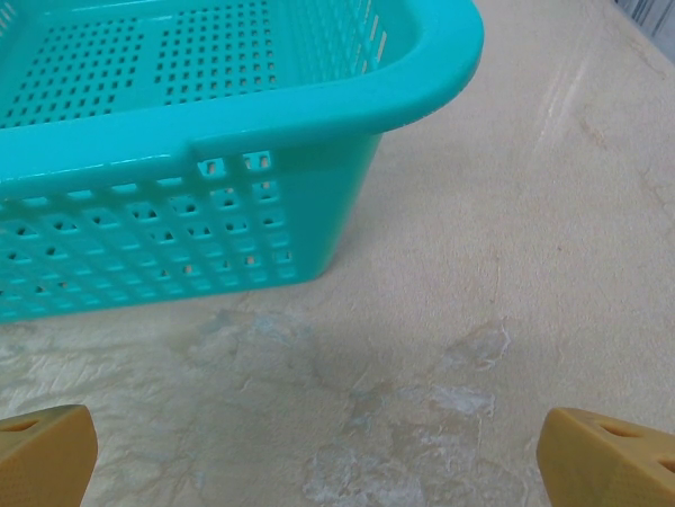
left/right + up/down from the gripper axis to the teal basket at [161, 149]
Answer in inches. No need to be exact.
1 in to the left, then 2 in up.
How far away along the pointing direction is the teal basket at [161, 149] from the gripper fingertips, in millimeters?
Around 10 mm.
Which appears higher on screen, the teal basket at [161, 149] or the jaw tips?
The teal basket at [161, 149].
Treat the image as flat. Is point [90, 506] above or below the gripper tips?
Below.
